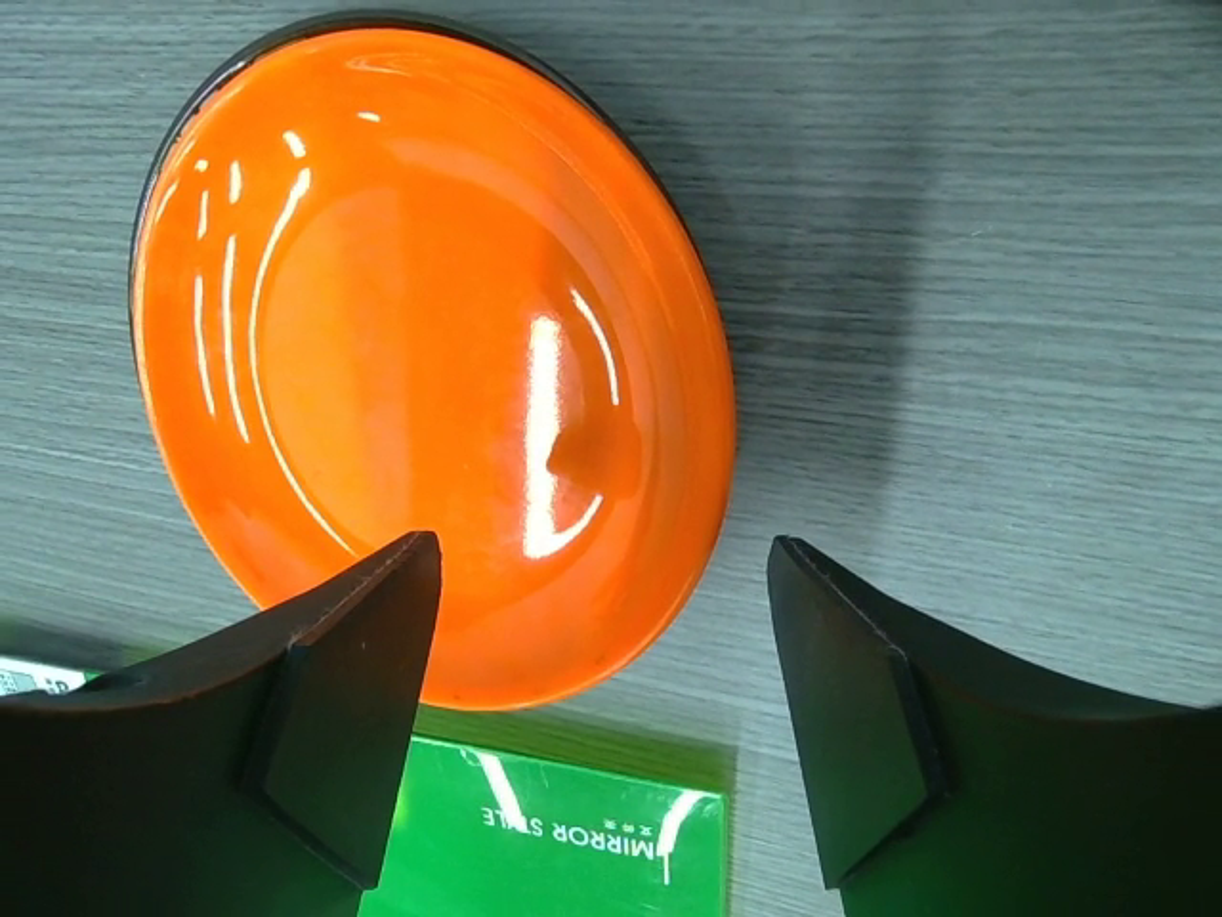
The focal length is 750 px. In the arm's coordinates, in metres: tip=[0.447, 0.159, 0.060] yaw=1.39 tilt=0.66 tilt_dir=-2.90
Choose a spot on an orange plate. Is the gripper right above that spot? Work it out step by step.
Orange plate: at (426, 310)
Spot straight below the gripper: (623, 519)
Error right in the picture ≈ -0.050 m
Error up in the picture ≈ 0.043 m
Picture right, in the arm's axes = (cos(yaw), sin(yaw)) = (cos(1.39), sin(1.39)) = (0.180, 0.984)
Picture up, in the arm's axes = (-sin(yaw), cos(yaw)) = (-0.984, 0.180)
Move = error right · picture right + error up · picture up = -0.050 · (0.180, 0.984) + 0.043 · (-0.984, 0.180) = (-0.051, -0.041) m
Goal = tip + move = (0.447, 0.159) + (-0.051, -0.041) = (0.396, 0.118) m
Length of the move = √((-0.051)² + (-0.041)²) = 0.065 m
Lined up (within 0.02 m)? 0.065 ≥ 0.02, so no
